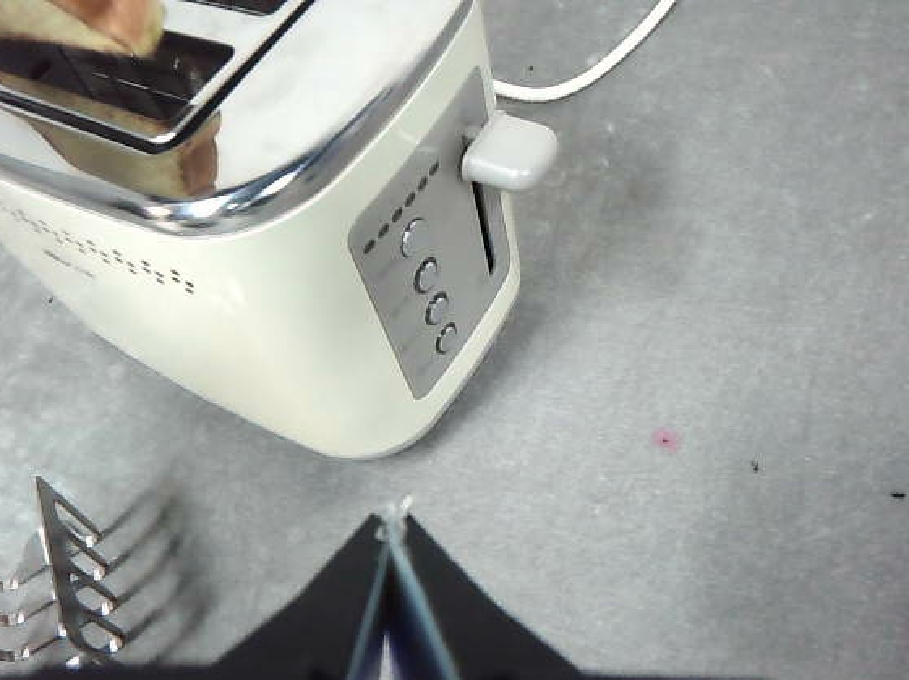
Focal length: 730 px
If the image were flipped top to bottom before planning, on which side, left or right, would the toaster appear?
A) left
B) right
A
Which half of the photo could you skip when looking for the toaster, left or right?
A) right
B) left
A
